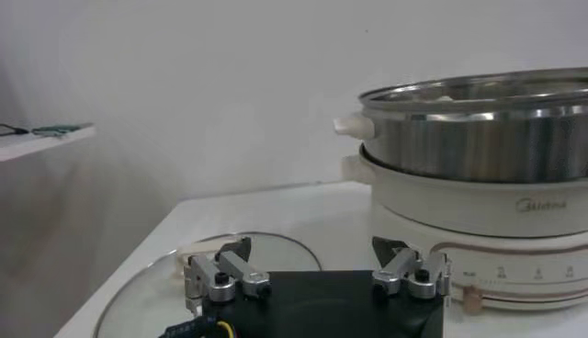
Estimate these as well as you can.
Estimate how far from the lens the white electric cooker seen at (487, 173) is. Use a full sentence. Relative to the camera, the white electric cooker seen at (487, 173) sits at a depth of 26.4cm.
